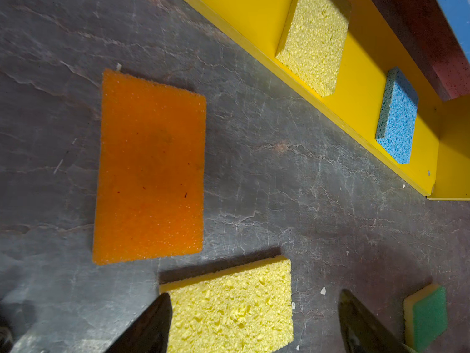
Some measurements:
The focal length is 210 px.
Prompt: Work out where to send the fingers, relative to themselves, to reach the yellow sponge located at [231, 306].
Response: I'd say 0.8 inches left, 3.1 inches down and 2.0 inches forward.

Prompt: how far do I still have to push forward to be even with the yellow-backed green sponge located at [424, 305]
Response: 6.4 inches or so.

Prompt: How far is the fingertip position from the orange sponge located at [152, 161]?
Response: Close to 4.3 inches.

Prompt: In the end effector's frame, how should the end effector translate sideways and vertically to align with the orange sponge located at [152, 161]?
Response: The sideways and vertical offset from the gripper's axis to the orange sponge located at [152, 161] is 2.8 inches left and 1.4 inches up.

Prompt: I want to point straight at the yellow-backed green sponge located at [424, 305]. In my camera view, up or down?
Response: Looks like down.

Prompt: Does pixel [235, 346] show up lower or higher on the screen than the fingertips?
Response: In the image, pixel [235, 346] appears lower than the fingertips.

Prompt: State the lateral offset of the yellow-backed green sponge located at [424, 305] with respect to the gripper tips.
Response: Estimate: 11.1 inches right.

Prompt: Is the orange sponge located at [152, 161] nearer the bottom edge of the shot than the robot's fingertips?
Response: No.

